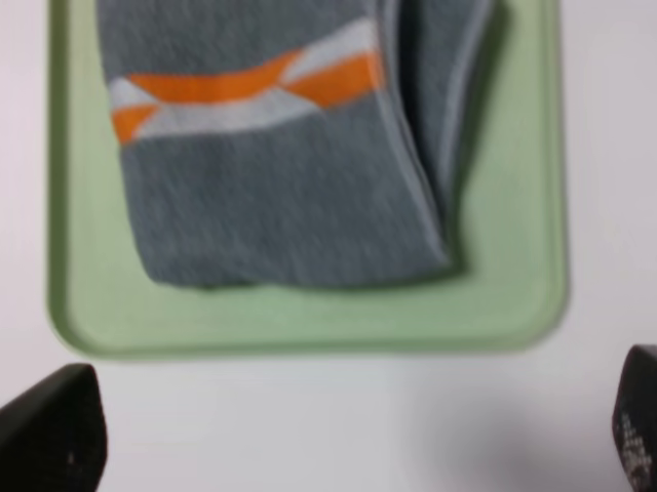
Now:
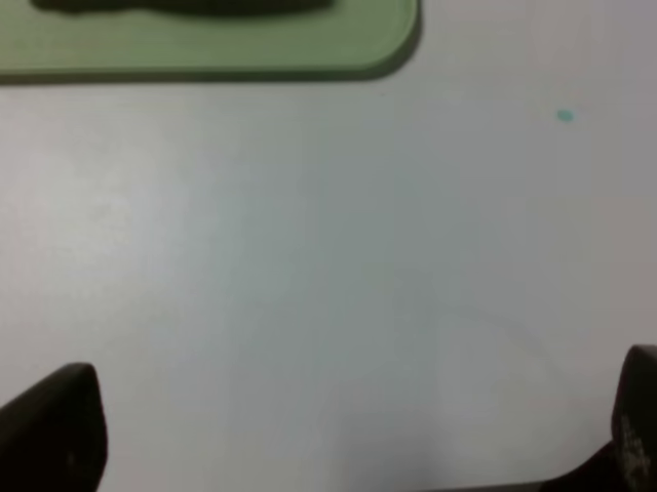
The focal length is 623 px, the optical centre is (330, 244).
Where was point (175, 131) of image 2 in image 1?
[310, 410]
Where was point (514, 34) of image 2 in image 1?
out of view
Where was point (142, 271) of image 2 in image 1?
out of view
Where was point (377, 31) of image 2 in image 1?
[520, 302]
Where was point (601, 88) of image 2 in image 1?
out of view
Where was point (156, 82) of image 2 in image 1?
[291, 358]
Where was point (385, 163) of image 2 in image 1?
[533, 448]
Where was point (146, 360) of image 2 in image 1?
out of view
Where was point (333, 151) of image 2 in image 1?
[475, 433]
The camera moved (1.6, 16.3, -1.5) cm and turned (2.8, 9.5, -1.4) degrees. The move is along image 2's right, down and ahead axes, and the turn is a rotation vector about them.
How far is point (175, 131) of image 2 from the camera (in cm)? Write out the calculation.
In image 1: (310, 410)
Lens distortion: small
With the camera's turn undone = (310, 410) rotated by (-2.8, -9.5, 1.4) degrees = (199, 445)
Disparity in y = 445 - 131 = 314 px
Pixels from centre = 445 - 244 = 201 px
Depth = (focal length * move down - pixels from centre * move ahead) / disparity = (623 * 16.3 - 201 * (-1.5)) / 314 = (10154.9 - (-301.5)) / 314 = 10456.4 / 314 = 33.3 cm
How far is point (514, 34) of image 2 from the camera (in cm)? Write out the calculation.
In image 1: out of view, so can't triangulate
Estimated depth: about 34.5 cm
